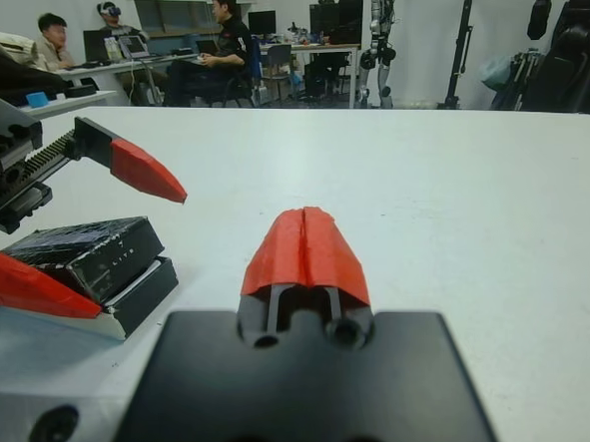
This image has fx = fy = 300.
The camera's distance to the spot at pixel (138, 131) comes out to 1.8 feet.
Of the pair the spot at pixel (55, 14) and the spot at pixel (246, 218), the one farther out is the spot at pixel (55, 14).
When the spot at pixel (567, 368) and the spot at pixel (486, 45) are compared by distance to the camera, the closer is the spot at pixel (567, 368).
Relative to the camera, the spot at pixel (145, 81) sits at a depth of 8.3 feet.
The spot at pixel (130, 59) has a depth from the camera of 7.7 feet.
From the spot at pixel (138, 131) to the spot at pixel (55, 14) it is 9.2 feet.
